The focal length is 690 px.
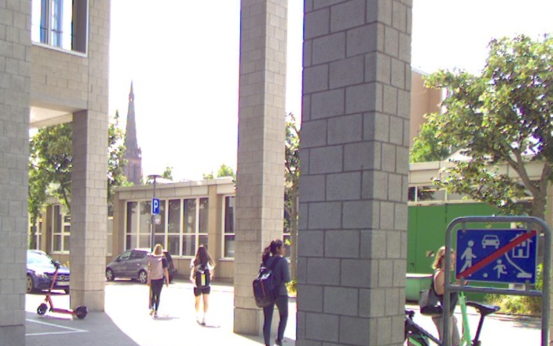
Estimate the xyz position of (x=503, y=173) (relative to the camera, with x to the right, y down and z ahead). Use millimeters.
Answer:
(6709, 80, 22849)

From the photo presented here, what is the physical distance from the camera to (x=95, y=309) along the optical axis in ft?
52.4

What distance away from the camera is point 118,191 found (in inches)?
1529

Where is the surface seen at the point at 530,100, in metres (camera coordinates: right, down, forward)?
(7.29, -1.93, 22.57)

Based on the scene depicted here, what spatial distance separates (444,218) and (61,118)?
51.5 ft

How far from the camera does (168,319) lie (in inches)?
581

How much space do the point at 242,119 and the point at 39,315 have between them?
6.16 m

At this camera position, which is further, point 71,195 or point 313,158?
point 71,195

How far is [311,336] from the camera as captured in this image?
17.2 ft

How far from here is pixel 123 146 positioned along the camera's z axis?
37.0 meters

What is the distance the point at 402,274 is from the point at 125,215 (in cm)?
3510

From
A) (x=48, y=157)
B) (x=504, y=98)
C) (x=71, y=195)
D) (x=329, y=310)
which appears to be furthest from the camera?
(x=48, y=157)

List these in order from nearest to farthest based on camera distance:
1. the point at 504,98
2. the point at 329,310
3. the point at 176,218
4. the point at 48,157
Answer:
the point at 329,310
the point at 504,98
the point at 48,157
the point at 176,218

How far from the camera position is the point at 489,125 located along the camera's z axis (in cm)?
2167

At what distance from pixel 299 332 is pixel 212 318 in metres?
10.6

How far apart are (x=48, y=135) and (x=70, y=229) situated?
19.1 metres

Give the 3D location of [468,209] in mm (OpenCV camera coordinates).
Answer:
(6838, 1379, 26996)

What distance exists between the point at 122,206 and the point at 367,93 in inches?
1381

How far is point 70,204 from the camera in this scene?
1630 cm

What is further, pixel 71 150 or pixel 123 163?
pixel 123 163

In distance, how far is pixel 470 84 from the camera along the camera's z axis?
2312 centimetres

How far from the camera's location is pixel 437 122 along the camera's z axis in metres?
22.5

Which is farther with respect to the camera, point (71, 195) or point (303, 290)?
point (71, 195)
